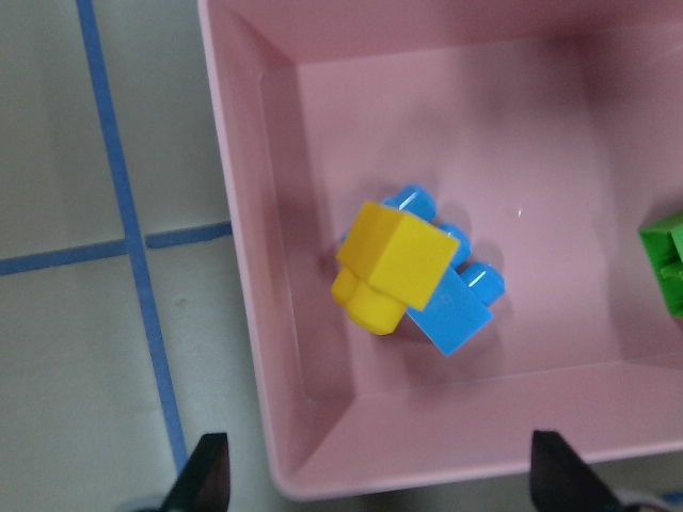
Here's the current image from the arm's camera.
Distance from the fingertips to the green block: 28 cm.
